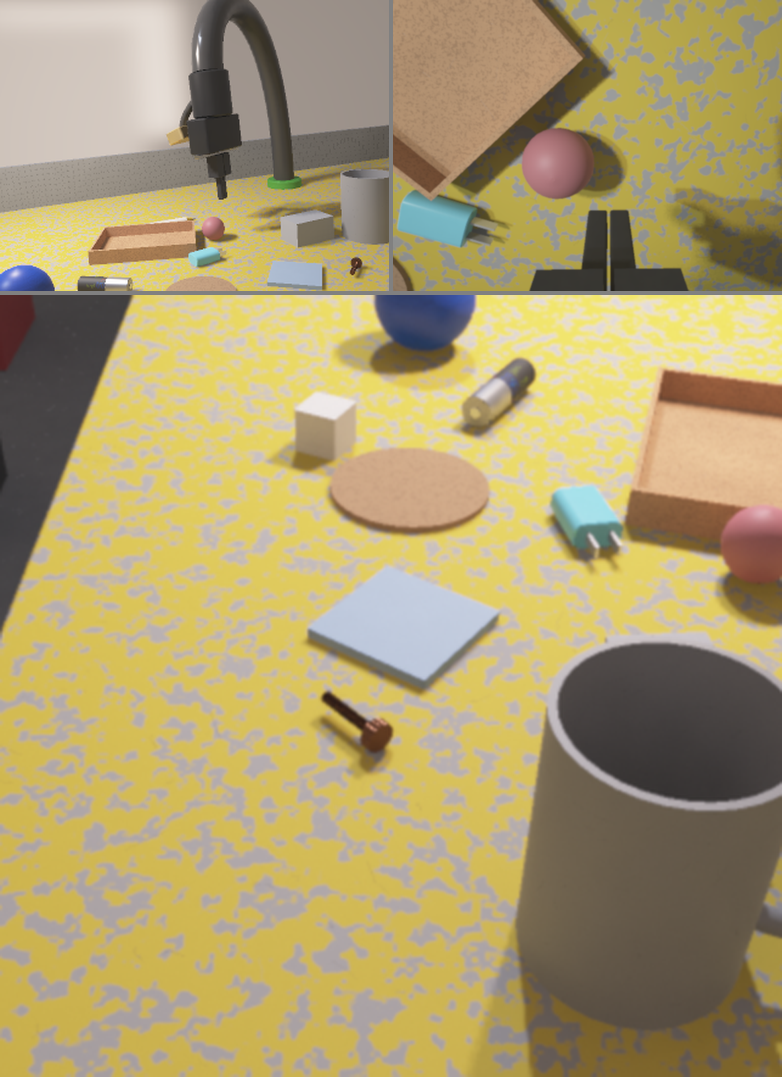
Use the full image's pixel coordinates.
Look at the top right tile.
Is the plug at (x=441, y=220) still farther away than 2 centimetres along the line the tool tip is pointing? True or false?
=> true
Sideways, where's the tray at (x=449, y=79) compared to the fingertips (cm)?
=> left by 8.8 centimetres
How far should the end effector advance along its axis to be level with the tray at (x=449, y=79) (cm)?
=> 6.0 centimetres
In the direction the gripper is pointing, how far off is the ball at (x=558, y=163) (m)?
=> 0.027 metres
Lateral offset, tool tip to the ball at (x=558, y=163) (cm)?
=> left by 2.5 centimetres
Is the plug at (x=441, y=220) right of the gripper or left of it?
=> left
